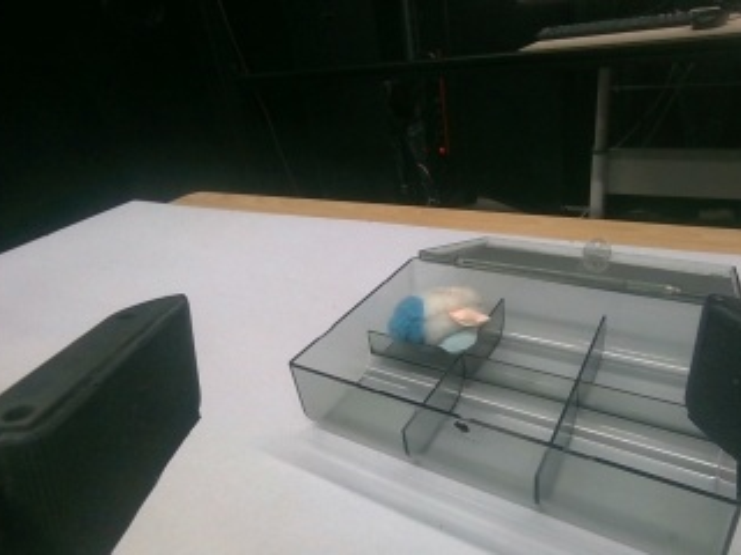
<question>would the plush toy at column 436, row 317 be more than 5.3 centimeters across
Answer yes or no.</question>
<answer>No</answer>
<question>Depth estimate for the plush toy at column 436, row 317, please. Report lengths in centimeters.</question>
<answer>26.3</answer>
